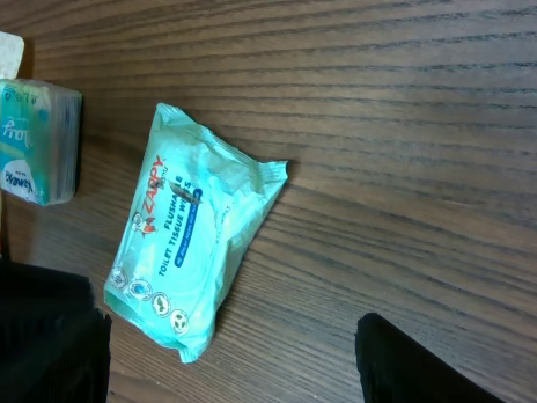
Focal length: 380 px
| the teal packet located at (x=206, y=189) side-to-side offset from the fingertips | 0.018 metres to the left |
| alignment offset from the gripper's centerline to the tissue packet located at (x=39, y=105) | 0.123 metres to the left, 0.026 metres up |
